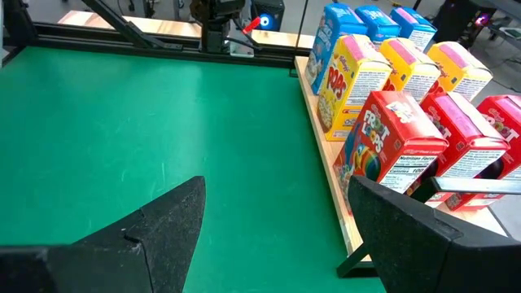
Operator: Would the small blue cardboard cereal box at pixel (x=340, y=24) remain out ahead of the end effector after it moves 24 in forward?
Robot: no
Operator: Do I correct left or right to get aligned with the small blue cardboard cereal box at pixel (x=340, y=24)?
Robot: Right, judging by the image.
